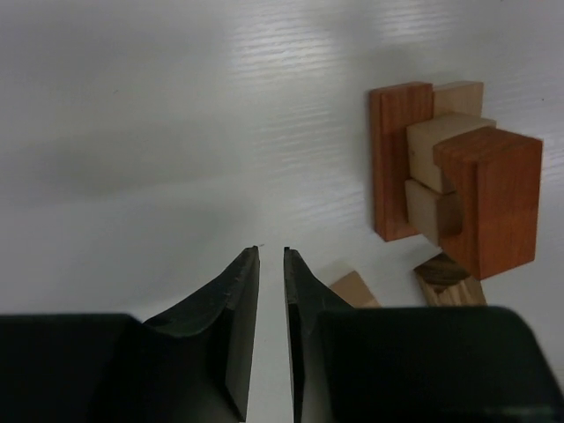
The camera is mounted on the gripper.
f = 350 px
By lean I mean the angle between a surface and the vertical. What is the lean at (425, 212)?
0 degrees

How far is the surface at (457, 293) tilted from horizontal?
1 degree

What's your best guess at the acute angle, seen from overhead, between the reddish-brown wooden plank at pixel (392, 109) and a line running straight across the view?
82 degrees

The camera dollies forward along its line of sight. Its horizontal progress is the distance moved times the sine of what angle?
27 degrees

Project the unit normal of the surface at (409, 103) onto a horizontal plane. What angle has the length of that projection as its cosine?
89 degrees

